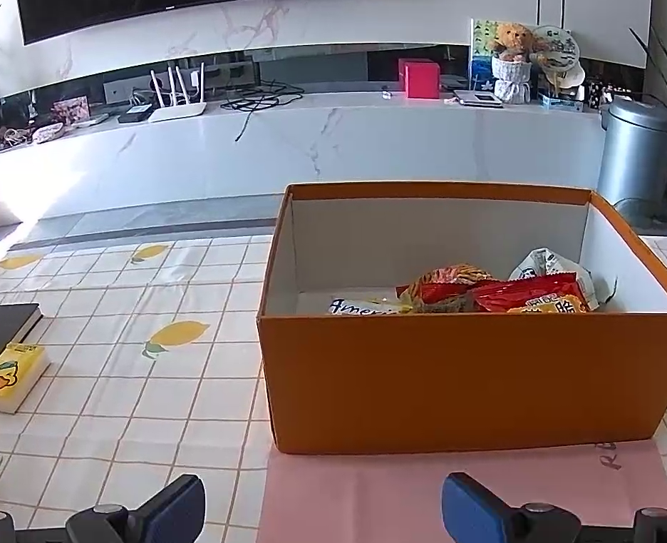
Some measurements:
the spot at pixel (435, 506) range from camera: 30cm
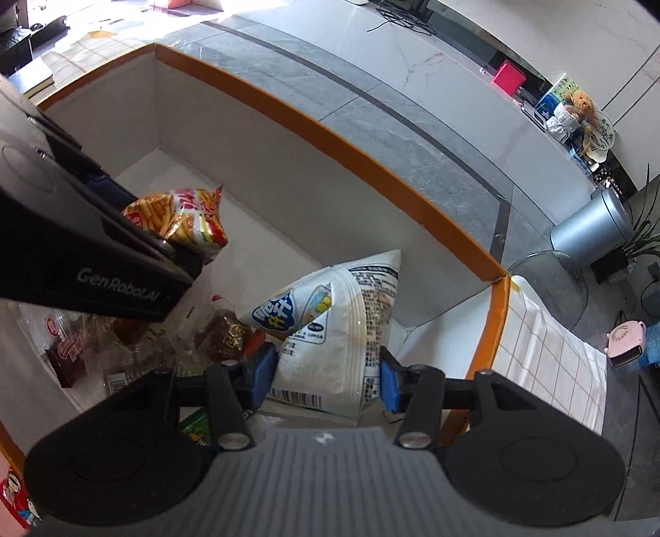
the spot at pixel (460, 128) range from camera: 119cm
